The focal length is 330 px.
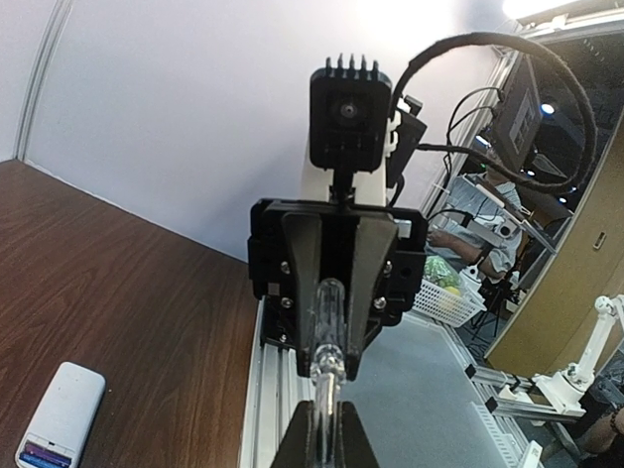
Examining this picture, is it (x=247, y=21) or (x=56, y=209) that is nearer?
(x=56, y=209)

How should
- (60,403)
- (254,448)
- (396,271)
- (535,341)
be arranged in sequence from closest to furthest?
(396,271), (60,403), (254,448), (535,341)

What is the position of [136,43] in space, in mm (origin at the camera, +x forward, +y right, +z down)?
(596, -394, -428)

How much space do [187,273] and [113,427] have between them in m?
0.348

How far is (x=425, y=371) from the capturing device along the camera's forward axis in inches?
24.37

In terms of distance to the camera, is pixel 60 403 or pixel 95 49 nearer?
pixel 60 403

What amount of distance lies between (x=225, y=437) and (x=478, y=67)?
846mm

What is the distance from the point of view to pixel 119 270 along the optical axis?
48.1 centimetres

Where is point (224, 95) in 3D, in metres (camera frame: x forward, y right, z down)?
(0.651, -0.185, -0.293)

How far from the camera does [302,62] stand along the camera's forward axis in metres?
0.634

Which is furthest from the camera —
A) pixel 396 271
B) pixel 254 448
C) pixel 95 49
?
pixel 95 49

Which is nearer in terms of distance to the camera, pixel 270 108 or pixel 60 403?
pixel 60 403

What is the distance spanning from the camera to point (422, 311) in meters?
0.879

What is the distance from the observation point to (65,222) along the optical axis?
1.668 feet

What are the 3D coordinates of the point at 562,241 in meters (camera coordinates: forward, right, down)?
(2.404, 2.239, 0.052)

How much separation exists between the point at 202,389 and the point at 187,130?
53.3 cm

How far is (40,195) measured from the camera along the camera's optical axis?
20.90 inches

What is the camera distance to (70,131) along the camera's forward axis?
2.113ft

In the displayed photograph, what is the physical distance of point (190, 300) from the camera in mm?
508

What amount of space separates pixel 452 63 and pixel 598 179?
2.686 meters

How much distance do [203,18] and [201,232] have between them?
483mm

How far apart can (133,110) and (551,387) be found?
1.245 m

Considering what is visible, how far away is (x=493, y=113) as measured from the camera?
0.524 m
